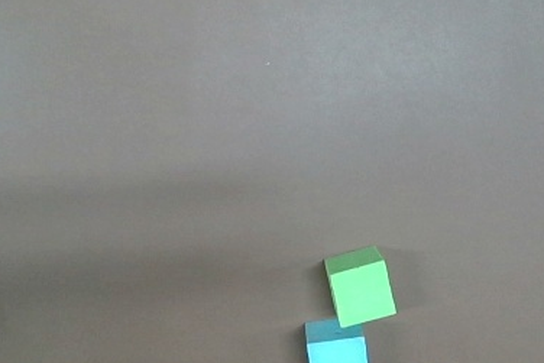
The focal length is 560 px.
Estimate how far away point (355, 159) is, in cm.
61.4
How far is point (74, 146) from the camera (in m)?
0.604
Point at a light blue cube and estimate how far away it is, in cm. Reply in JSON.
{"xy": [337, 357], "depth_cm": 58.7}
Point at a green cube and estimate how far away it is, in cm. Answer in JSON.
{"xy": [360, 287], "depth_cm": 57.3}
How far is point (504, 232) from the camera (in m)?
0.629
